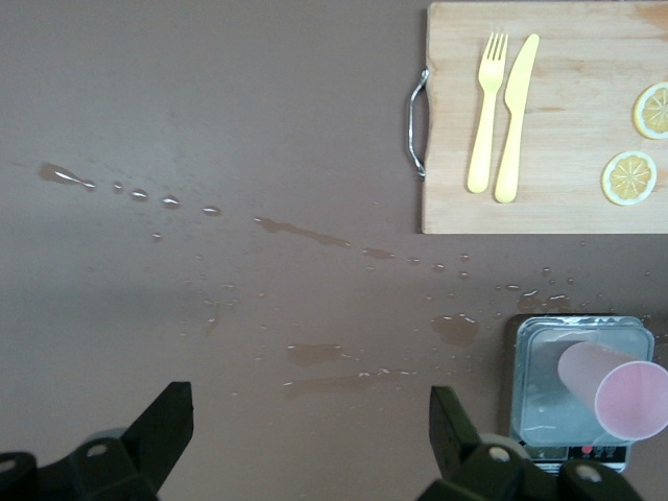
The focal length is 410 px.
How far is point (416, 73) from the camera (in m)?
0.43
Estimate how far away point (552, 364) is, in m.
0.45
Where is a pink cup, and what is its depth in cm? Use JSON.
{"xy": [622, 388], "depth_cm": 37.0}
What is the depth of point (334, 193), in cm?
45.5
